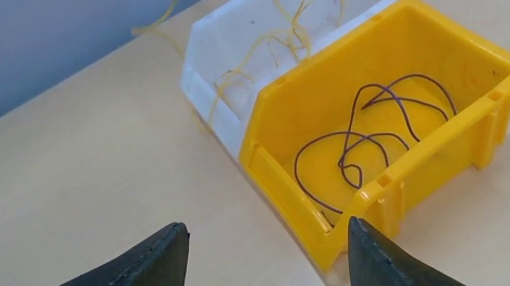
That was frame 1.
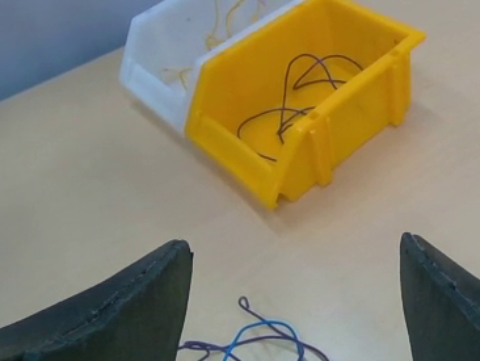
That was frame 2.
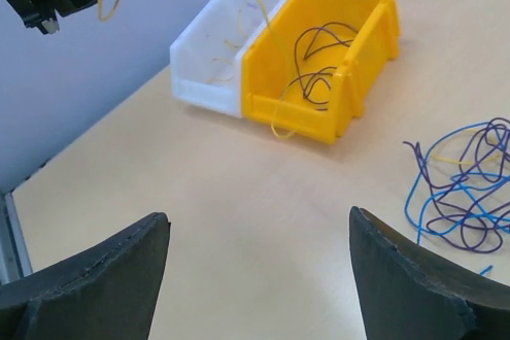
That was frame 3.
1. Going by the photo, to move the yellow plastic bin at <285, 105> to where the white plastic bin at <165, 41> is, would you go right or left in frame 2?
left
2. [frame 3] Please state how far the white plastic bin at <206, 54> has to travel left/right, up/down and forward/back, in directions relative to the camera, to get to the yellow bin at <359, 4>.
0.183 metres right, then 0.036 metres up, then 0.070 metres back
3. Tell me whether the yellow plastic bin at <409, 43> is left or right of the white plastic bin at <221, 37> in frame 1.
right
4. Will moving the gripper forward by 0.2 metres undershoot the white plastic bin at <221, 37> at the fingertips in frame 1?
yes
